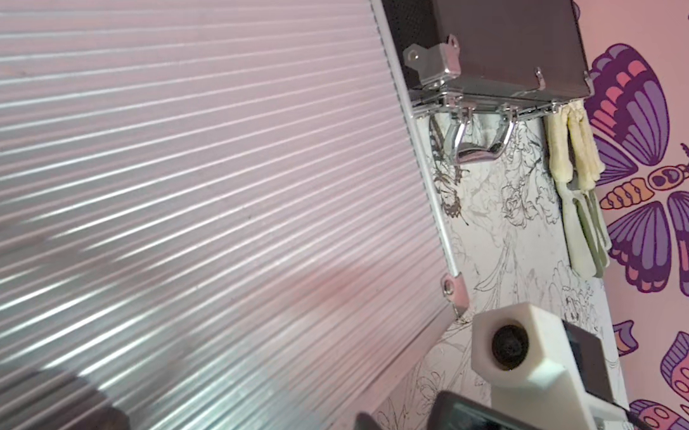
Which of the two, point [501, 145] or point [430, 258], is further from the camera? Point [501, 145]
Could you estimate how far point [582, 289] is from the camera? 572 mm
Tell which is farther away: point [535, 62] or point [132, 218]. Point [535, 62]
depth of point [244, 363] 114 mm
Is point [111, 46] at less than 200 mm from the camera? Yep
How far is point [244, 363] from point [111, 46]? 84 mm
